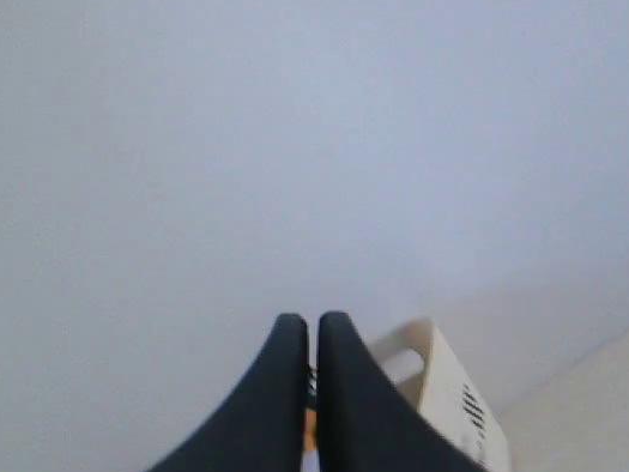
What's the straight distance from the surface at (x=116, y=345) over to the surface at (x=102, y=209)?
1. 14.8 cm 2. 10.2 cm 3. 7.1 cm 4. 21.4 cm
1
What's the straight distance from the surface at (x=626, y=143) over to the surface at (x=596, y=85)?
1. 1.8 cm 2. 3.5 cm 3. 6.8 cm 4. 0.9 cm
3
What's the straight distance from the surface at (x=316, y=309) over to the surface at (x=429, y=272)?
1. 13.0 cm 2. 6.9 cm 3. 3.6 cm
1
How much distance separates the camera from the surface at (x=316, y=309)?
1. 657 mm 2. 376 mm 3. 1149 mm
1
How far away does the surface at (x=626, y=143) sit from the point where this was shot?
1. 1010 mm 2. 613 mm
2
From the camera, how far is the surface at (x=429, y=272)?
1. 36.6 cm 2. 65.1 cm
2
